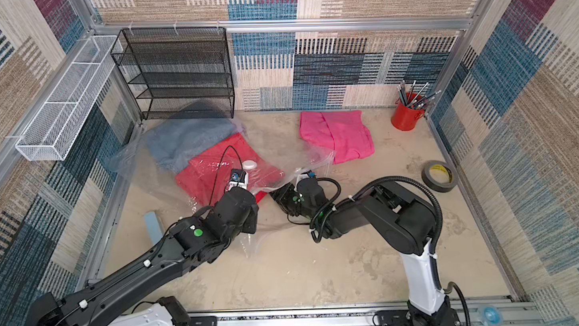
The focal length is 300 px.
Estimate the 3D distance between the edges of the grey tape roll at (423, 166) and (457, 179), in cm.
10.8
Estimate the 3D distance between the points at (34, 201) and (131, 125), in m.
0.557
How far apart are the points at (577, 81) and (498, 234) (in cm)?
48.2
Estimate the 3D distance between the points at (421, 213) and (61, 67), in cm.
93.5
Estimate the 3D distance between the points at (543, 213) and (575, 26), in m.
0.435
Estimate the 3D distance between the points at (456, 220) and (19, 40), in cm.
125.9
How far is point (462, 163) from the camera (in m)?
1.061
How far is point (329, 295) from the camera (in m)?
0.806
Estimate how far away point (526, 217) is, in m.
0.795
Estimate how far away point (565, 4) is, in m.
0.669
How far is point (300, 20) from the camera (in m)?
0.967
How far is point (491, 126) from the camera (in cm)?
91.6
